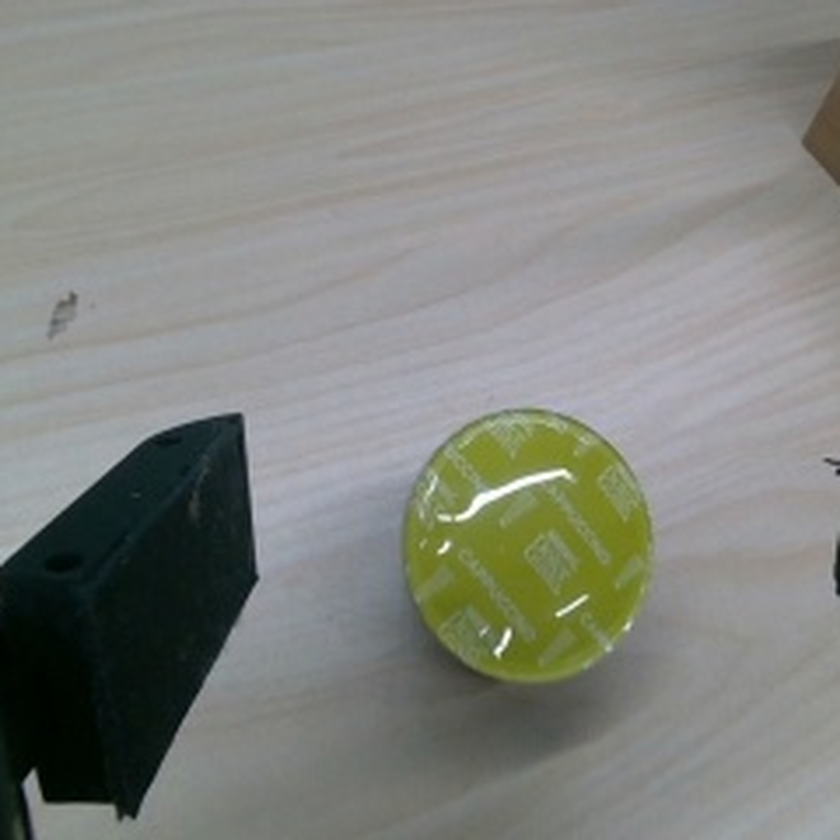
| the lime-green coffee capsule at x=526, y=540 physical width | 2 inches |
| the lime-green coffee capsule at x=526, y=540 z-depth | 6 inches |
